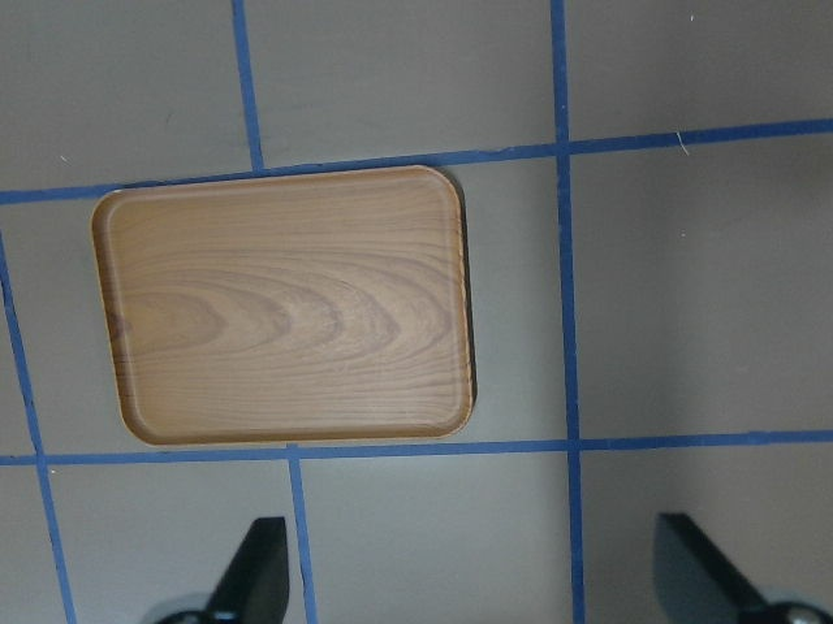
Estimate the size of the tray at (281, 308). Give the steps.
True size ≈ 30.7 cm
Opposite edges: (109, 327), (465, 298)
Apparent size = √((465 − 109)² + (327 − 298)²) = 357 px
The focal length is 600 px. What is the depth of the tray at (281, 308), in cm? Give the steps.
Depth = focal length × true size / apparent size = 600 × 30.7 / 357 = 51.6 cm
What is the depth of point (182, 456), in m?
0.54
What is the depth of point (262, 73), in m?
0.47
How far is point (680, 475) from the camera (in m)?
0.49
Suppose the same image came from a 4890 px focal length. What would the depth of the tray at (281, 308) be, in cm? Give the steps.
Depth = focal length × true size / apparent size = 4890 × 30.7 / 357 = 420.5 cm
